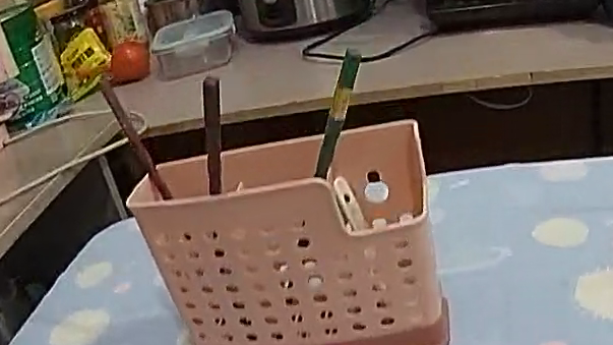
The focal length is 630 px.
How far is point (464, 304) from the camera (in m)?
0.459
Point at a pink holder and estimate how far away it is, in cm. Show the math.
Pixel: (265, 271)
Endpoints: (163, 278), (431, 235)
Apparent span = √((431 - 163)² + (278 - 235)²) = 271 px
Actual span ≈ 18.1 cm
Depth = focal length × actual span / apparent span = 630 × 18.1 / 271 = 42.1 cm
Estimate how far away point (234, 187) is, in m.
0.436
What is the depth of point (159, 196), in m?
0.427
